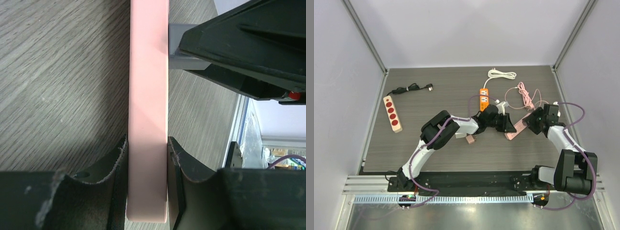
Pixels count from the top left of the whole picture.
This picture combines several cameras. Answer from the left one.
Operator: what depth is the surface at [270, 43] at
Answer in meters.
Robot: 0.109 meters
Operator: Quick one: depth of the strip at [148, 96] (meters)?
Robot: 0.129 meters
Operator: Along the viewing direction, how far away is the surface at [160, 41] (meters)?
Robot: 0.131 meters
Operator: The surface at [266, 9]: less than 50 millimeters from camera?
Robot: No
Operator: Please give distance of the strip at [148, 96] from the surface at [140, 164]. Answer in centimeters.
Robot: 4.6 centimeters
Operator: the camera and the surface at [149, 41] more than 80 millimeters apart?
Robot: Yes
